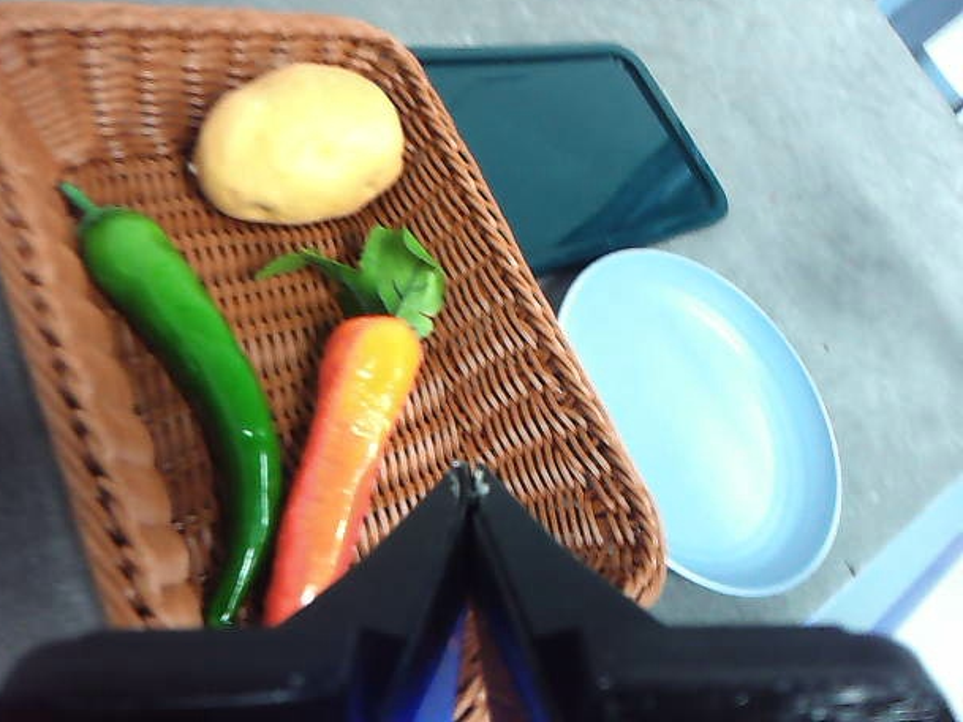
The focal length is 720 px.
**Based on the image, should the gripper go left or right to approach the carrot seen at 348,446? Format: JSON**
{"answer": "left"}

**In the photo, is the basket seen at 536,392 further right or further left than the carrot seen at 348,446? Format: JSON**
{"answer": "right"}

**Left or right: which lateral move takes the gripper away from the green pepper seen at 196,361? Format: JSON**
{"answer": "right"}

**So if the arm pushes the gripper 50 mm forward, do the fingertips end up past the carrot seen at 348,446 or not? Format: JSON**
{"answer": false}

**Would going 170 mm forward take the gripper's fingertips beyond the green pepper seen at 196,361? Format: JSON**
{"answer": true}

